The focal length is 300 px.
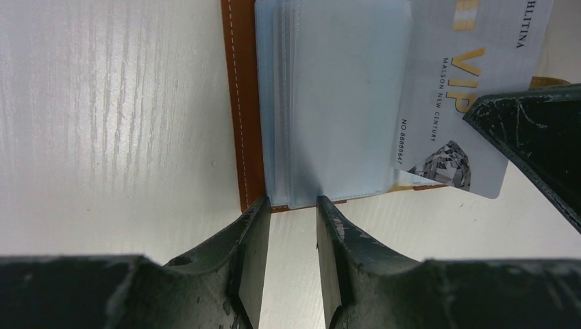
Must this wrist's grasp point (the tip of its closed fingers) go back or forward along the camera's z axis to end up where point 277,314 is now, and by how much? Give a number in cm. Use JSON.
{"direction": "forward", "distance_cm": 3.2}

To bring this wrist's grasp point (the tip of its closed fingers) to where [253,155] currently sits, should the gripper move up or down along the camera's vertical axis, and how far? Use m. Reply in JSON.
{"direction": "up", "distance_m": 0.023}

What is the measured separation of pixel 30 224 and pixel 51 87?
0.197 ft

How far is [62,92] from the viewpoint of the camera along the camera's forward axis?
11.2cm

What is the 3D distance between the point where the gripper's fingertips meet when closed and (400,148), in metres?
0.062

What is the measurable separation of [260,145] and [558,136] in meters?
0.113

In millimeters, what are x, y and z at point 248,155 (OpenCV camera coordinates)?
(-22, -4, 139)

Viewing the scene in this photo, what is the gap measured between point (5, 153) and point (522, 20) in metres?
0.199

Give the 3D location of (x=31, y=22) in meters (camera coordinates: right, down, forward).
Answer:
(-0.092, -0.050, 0.103)

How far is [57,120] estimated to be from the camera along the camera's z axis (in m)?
0.115

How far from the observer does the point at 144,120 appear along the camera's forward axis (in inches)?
4.86

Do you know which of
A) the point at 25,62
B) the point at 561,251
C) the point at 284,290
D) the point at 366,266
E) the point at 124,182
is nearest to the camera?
the point at 366,266

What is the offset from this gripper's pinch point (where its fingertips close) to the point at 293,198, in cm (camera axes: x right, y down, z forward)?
(0.1, -0.3, -0.6)

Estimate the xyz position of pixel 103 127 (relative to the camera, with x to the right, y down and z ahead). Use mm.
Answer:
(-78, -16, 120)

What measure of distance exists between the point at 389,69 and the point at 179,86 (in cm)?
9.4

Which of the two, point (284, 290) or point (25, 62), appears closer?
point (25, 62)

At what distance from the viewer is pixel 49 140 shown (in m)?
0.116

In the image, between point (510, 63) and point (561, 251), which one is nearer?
point (510, 63)

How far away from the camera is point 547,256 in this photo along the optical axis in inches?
9.75

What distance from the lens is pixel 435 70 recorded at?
0.130 metres

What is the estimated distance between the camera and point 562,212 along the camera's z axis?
0.100 m

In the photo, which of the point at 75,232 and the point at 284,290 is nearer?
the point at 75,232

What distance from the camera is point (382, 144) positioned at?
150 mm

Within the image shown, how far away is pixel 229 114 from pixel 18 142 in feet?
0.265

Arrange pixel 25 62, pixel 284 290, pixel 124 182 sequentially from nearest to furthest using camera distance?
pixel 25 62 < pixel 124 182 < pixel 284 290

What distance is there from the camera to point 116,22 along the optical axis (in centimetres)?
10.9

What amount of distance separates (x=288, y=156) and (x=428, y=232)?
120 millimetres
